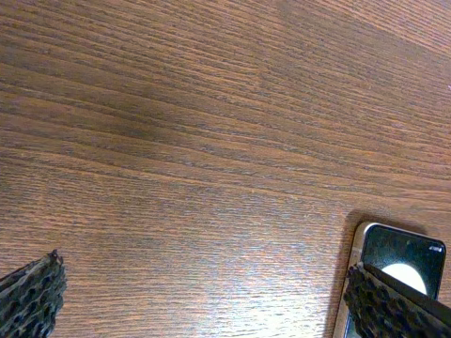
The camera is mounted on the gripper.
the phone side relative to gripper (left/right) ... right
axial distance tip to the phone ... 0.07 meters
